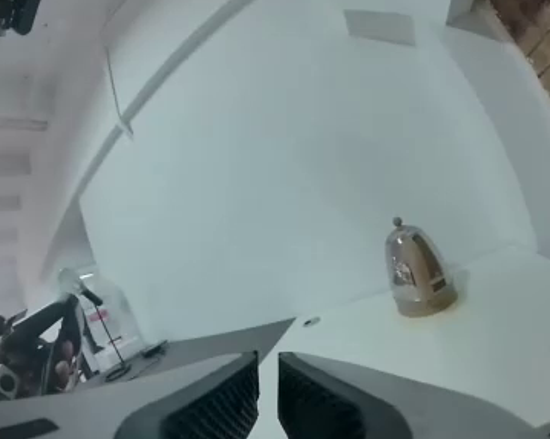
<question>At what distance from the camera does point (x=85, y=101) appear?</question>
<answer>143.8 centimeters.</answer>
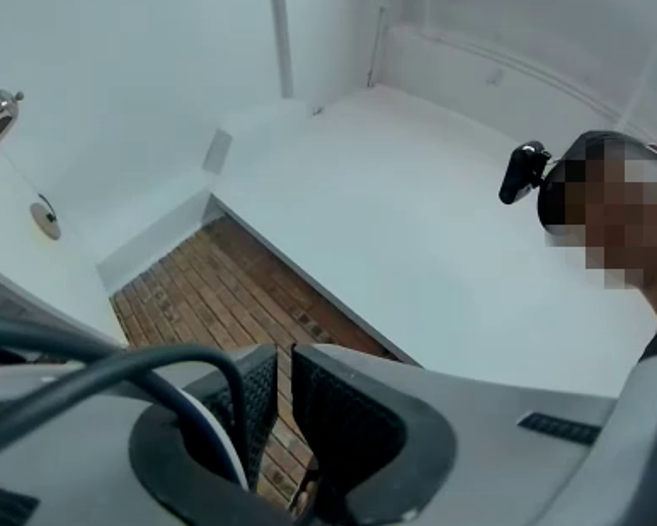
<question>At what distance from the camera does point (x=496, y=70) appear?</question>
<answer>130.2 centimeters.</answer>
